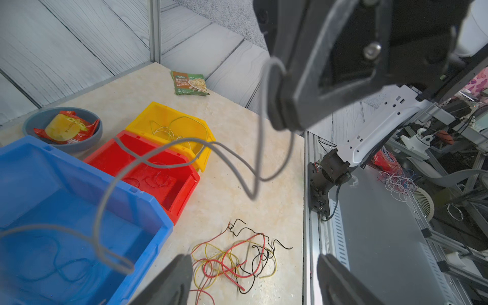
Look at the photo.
The lateral shift required before the jaws line up with the blue bin located at x=51, y=186 is 34.7 cm left.
The fingertips would draw even with the blue bin located at x=51, y=186 after a forward move of 18.5 cm.
